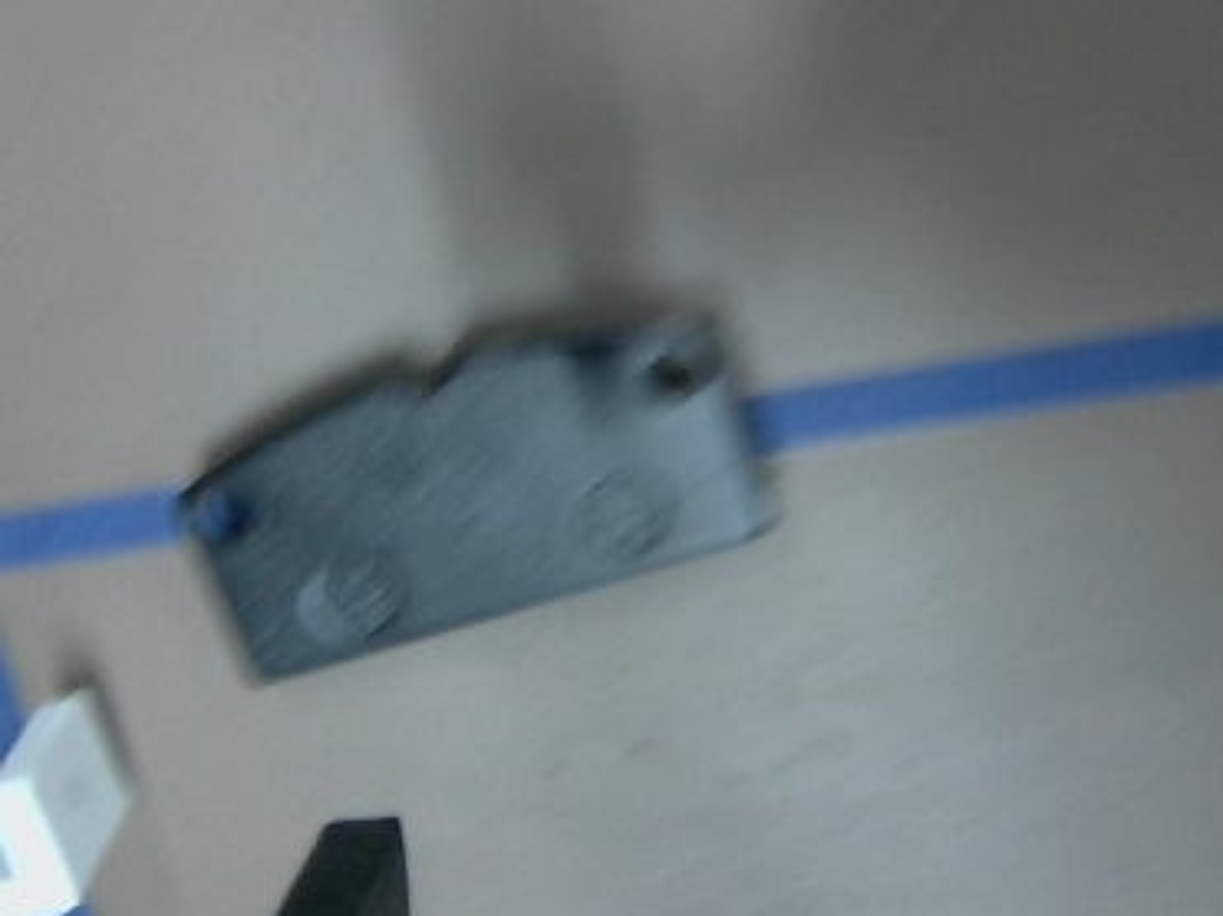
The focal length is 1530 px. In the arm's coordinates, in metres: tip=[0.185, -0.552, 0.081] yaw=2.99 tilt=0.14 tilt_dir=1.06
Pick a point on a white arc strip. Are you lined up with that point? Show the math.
White arc strip: at (18, 858)
Going straight down, the gripper lands at: (853, 519)
Offset right in the picture ~ -0.134 m
Offset up in the picture ~ -0.048 m
Picture right, in the arm's axes = (cos(yaw), sin(yaw)) = (cos(2.99), sin(2.99)) = (-0.989, 0.151)
Picture up, in the arm's axes = (-sin(yaw), cos(yaw)) = (-0.151, -0.989)
Move = offset right * picture right + offset up * picture up = -0.134 * (-0.989, 0.151) + (-0.048) * (-0.151, -0.989) = (0.140, 0.027) m
Goal = tip + move = (0.185, -0.552) + (0.140, 0.027) = (0.325, -0.525) m
Distance to move = sqrt(0.140**2 + 0.027**2) = 0.143 m
Lined up (within 0.02 m)? 0.143 >= 0.02, so no
